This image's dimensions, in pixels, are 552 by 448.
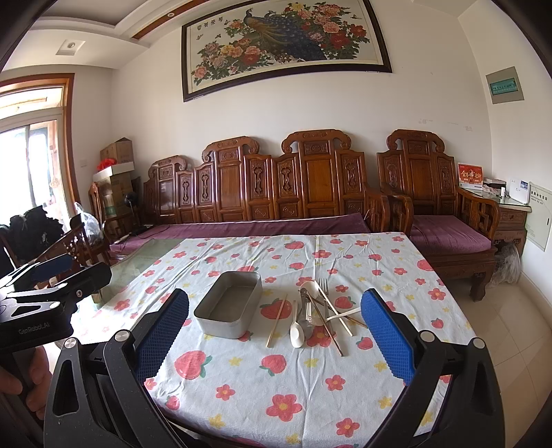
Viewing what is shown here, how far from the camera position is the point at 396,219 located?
102.3cm

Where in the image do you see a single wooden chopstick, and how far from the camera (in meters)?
(276, 321), 0.466 meters

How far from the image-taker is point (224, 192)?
168.4 centimetres

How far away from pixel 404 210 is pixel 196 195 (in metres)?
1.596

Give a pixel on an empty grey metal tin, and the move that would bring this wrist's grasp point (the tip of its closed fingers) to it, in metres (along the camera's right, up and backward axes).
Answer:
[229, 305], offset (-0.121, -0.159, -0.408)

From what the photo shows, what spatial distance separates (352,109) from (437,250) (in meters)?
1.145

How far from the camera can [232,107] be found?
1516 mm

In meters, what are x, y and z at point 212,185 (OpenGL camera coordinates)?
(-0.521, 0.393, -1.702)

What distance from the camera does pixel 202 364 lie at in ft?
1.164

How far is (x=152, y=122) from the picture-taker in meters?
1.705

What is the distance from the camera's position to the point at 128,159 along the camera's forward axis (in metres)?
1.825

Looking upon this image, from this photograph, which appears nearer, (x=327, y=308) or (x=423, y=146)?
(x=327, y=308)

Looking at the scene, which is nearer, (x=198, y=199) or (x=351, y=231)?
(x=351, y=231)

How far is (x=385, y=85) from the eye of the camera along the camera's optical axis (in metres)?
1.174

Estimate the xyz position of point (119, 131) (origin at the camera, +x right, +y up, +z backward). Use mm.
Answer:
(-1859, 1213, -1821)

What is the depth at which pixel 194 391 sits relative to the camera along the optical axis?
0.951 ft

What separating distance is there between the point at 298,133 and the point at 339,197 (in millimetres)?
557

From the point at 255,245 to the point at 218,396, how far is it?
0.657 metres

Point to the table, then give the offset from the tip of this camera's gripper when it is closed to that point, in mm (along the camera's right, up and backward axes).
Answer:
(311, 396), offset (59, -239, -144)

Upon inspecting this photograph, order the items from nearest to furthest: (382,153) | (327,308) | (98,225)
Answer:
(327,308) → (382,153) → (98,225)
